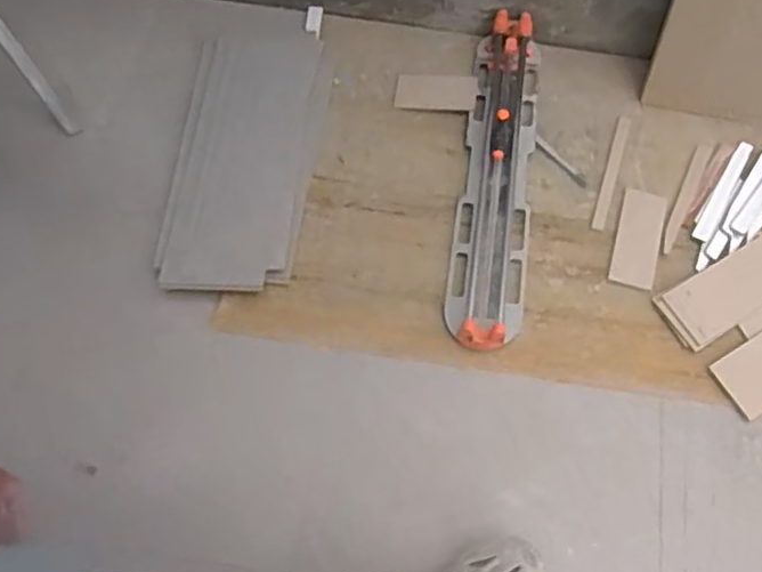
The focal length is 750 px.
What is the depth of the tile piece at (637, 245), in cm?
145.6
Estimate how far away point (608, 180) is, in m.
1.532
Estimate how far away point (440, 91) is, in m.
1.580
